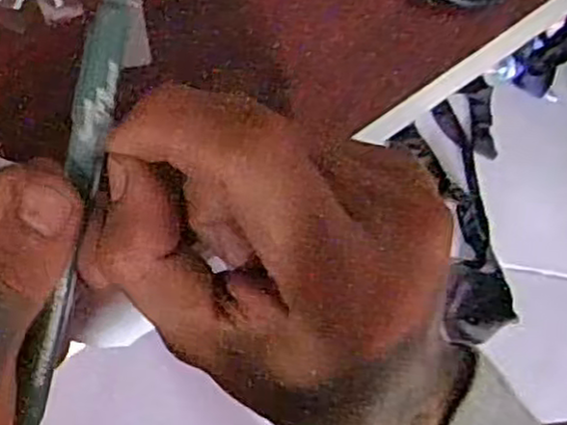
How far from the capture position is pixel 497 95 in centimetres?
103.3

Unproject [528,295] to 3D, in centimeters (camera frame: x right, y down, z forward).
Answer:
(30.4, 11.1, 108.3)

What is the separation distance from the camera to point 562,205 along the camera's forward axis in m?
1.074

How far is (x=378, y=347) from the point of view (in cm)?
21.6

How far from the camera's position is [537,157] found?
106.3 cm

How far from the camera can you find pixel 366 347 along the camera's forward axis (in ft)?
0.707

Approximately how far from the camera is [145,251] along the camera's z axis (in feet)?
0.611

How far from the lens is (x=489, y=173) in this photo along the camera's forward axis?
42.56 inches

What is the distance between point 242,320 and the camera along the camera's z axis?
0.646 feet

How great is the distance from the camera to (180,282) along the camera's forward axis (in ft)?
0.625
